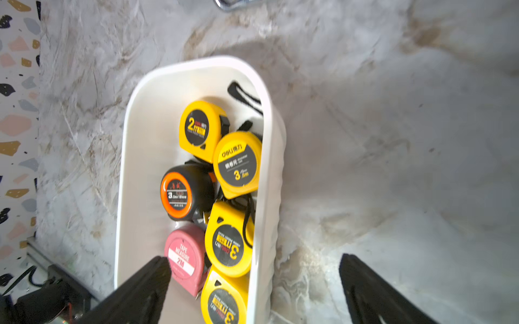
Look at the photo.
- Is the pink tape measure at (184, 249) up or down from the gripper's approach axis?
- down
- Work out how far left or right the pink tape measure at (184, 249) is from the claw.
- left: 3.1 inches
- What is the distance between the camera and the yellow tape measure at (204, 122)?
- 7.2 inches
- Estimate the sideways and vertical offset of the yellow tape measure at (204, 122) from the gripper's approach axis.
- left: 2.1 inches; up: 1.5 inches
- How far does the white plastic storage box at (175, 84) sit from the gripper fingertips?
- 6.6 inches
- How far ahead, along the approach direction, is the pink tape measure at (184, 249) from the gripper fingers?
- 3.0 inches
